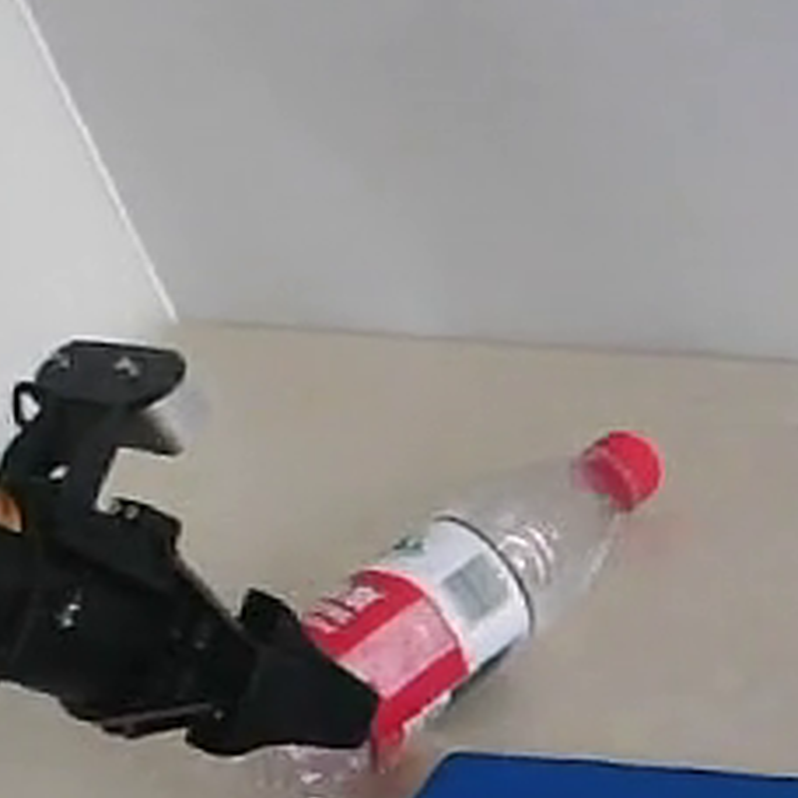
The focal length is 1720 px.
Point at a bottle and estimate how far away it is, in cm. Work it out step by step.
Position in the image: (505, 558)
Opposite edges: (396, 545), (499, 664)
Size in the image = √((499 − 396)² + (664 − 545)²) = 157 px
True size ≈ 6.3 cm
Distance from the camera = focal length × true size / size in the image = 1720 × 6.3 / 157 = 69.0 cm
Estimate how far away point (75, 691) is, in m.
0.555
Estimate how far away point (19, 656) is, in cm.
53.0
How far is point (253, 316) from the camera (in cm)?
108.3
